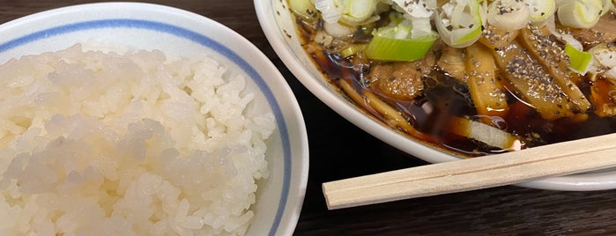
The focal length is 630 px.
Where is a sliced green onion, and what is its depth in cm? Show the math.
Location: (398, 45)
Edges: (366, 47), (435, 40)
Span in pixels = √((435 − 366)² + (47 − 40)²) = 69 px
Real span ≈ 2.4 cm
Distance from the camera = focal length × real span / span in pixels = 630 × 2.4 / 69 = 21.9 cm
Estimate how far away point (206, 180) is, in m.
0.176
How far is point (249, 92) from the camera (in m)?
0.201
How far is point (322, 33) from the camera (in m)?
0.235
